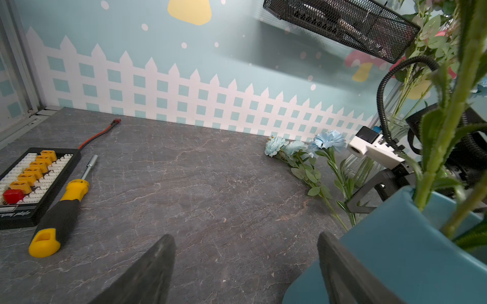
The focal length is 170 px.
Input: Left/right offset of the yellow-handled screwdriver with respect to the end effector?
Output: Left 23.7cm
Input: The blue vase: lateral and vertical shift needed to align the TCP?
Output: Right 11.3cm, then down 2.6cm
Input: What's the forward offset of the yellow-handled screwdriver from the fingertips along the tool axis?
Output: ~9.0cm
Input: From the jaws, how far left or right is the connector board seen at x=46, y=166?
Output: Left 33.3cm
